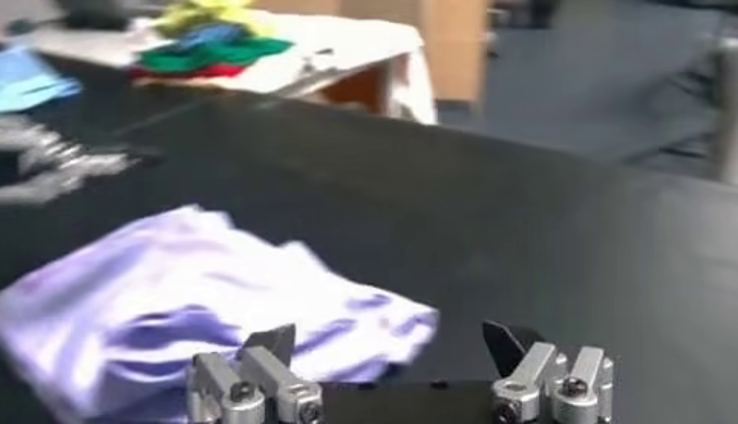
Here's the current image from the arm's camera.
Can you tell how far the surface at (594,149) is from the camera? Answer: 94.7 inches
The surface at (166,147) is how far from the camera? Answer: 27.1 inches
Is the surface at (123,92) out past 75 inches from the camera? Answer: No
